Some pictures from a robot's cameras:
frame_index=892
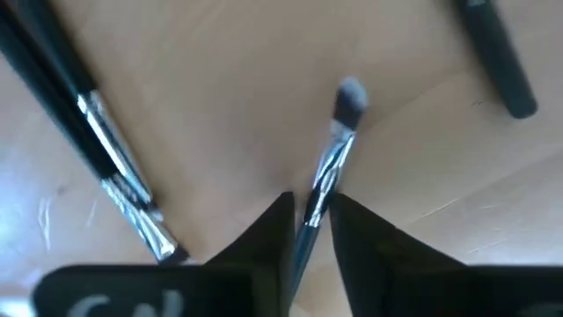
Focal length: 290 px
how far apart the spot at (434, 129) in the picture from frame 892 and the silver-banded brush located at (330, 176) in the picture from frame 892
approx. 4.0 cm
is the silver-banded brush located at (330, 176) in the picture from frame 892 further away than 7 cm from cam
yes
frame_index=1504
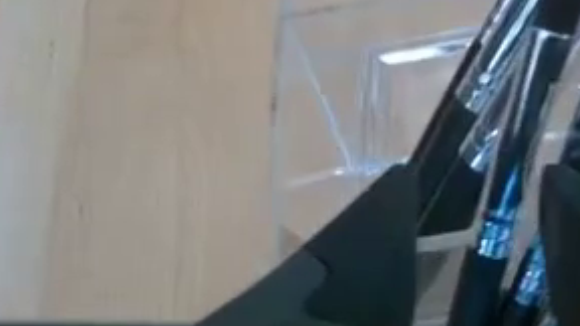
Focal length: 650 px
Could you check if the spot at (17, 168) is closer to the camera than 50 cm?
yes
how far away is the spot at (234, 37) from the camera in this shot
approx. 31.5 cm
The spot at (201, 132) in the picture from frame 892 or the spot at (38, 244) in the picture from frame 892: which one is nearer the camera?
the spot at (201, 132) in the picture from frame 892
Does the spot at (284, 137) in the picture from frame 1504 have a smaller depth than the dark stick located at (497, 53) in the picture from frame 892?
no
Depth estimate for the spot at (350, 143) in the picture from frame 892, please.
approx. 10.3 cm
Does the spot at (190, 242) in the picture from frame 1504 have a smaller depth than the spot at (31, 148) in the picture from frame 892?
no
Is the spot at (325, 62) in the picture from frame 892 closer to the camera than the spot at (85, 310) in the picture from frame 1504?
yes
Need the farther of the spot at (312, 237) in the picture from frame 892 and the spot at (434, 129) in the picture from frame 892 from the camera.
the spot at (312, 237) in the picture from frame 892
